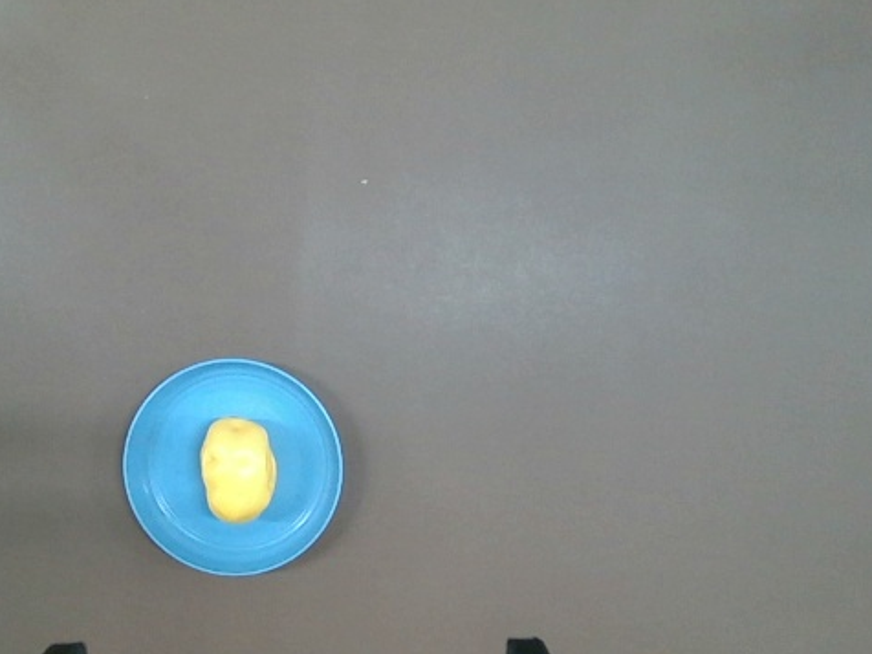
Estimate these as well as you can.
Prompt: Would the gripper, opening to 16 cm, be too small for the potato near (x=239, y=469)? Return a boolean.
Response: false

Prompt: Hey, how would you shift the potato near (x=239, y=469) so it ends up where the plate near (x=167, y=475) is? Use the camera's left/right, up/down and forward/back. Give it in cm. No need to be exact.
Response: 7 to the left, then 1 down, then 5 forward

